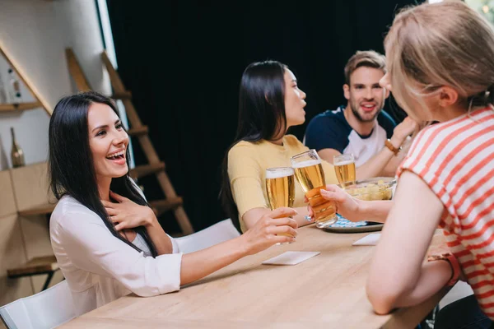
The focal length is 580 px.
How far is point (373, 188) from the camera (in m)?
1.742
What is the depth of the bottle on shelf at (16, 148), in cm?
419.1
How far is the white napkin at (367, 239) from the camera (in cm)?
158.2
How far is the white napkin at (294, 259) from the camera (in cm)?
152.5
